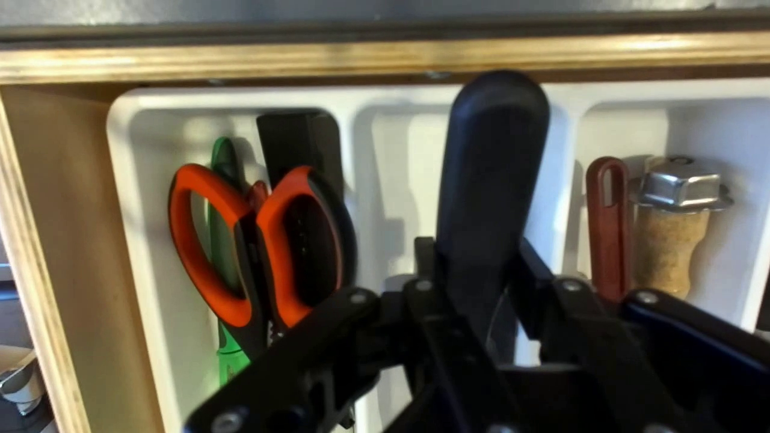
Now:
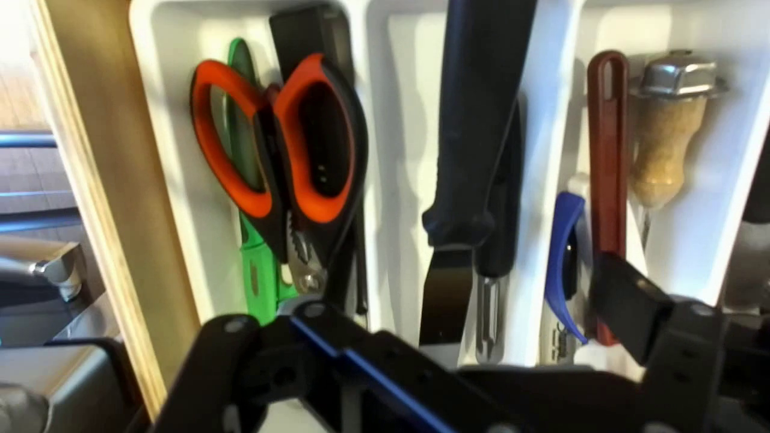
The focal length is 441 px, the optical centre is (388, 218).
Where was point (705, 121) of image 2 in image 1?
[711, 232]
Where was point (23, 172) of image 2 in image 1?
hidden
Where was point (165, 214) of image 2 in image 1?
[134, 326]
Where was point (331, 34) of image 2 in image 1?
[320, 143]
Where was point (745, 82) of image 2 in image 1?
[749, 193]
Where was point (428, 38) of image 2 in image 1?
[422, 138]
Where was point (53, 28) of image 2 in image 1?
[15, 149]
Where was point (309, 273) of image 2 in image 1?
hidden
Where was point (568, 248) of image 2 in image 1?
hidden
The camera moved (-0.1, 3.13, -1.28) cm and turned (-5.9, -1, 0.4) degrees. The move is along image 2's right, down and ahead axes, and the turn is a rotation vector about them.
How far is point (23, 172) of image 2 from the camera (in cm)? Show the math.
In image 1: hidden, so can't triangulate
Depth ~ 104.3 cm
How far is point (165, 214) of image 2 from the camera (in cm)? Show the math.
In image 1: (134, 326)
Lens distortion: small
With the camera's turn undone = (134, 326) rotated by (5.9, 1, -0.4) degrees = (150, 280)
Disparity in y = 280 - 214 = 66 px
Pixels from centre = 280 - 218 = 62 px
Depth = (focal length * move down - pixels from centre * move ahead) / disparity = (441 * 3.13 - 62 * (-1.28)) / 66 = (1380.33 - (-79.36)) / 66 = 1459.69 / 66 = 22.1 cm
